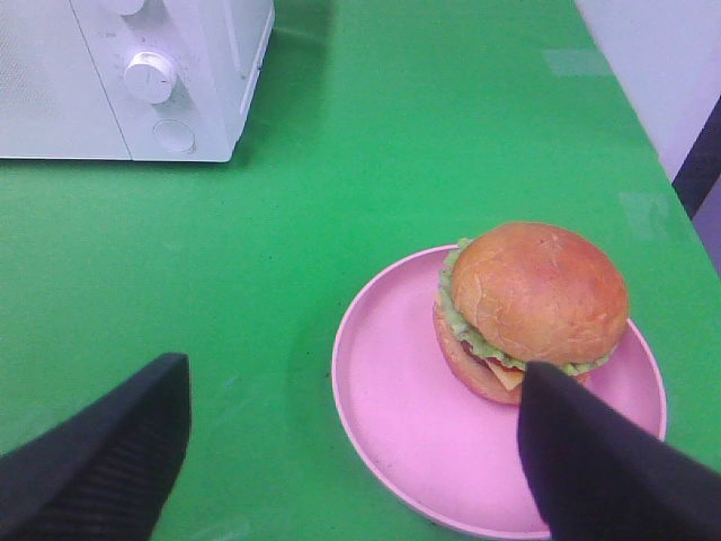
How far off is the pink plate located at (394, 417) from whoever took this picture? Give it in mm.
368

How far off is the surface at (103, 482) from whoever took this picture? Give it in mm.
73

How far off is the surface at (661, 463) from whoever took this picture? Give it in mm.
85

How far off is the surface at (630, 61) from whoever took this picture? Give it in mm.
617

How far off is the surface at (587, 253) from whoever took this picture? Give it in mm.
333

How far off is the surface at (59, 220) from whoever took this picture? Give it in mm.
487

